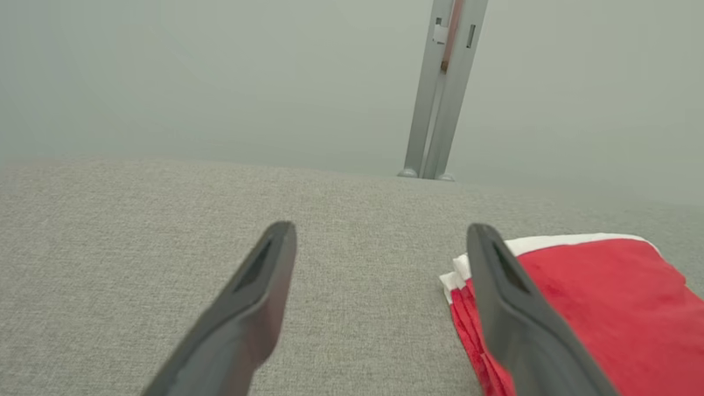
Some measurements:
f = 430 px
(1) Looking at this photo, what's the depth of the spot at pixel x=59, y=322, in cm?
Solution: About 24.3cm.
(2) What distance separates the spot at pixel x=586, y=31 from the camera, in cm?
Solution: About 68.6cm.
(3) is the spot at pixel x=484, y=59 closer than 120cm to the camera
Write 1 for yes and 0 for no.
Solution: 1
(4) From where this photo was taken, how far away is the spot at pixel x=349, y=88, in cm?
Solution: About 73.0cm.
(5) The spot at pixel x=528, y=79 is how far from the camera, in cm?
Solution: About 72.1cm.
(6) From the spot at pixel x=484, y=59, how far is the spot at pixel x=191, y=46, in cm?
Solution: About 47.2cm.
